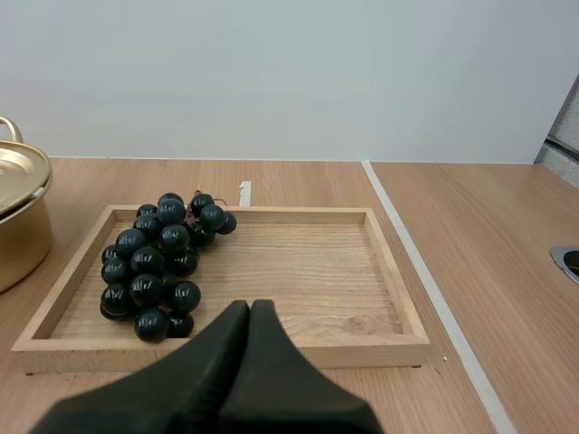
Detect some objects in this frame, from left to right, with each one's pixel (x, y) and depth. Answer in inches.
1. gold metal pot: [25, 172], 11.5 in
2. black grape bunch: [146, 270], 9.0 in
3. wooden tray: [335, 283], 11.4 in

